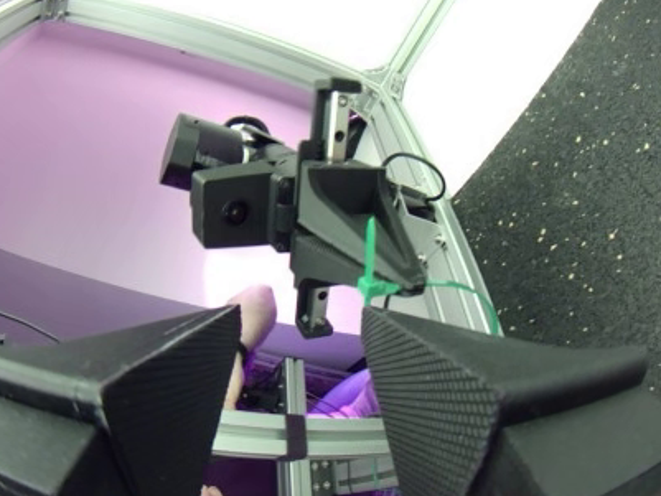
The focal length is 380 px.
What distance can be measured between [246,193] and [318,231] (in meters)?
0.06

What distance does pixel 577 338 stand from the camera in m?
0.29

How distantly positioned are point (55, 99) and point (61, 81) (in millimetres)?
204

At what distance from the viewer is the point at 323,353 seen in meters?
1.69

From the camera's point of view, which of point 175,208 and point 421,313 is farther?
point 175,208

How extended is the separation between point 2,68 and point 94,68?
0.67 meters

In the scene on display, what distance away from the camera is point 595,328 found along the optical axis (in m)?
0.27

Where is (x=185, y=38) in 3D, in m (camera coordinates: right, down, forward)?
(-0.274, -0.396, 0.594)

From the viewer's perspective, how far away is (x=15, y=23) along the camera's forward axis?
0.39m

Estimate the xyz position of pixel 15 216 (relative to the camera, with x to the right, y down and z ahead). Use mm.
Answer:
(-1258, -95, 1110)

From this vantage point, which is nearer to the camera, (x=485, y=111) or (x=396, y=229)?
(x=396, y=229)

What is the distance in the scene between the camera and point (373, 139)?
71.0 cm

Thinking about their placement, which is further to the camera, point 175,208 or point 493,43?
point 175,208

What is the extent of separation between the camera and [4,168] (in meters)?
1.18

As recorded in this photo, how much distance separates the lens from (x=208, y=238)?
0.698ft

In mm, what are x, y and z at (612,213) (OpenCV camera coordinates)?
(263, -25, 276)

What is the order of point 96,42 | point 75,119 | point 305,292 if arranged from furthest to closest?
point 96,42, point 75,119, point 305,292

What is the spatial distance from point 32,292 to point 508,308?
162.6 cm

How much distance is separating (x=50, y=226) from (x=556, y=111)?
5.271 ft

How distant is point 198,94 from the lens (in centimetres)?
214.9

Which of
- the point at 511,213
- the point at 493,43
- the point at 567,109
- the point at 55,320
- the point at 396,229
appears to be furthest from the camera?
the point at 55,320

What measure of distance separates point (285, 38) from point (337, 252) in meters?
0.65

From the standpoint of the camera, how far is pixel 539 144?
1.217 ft
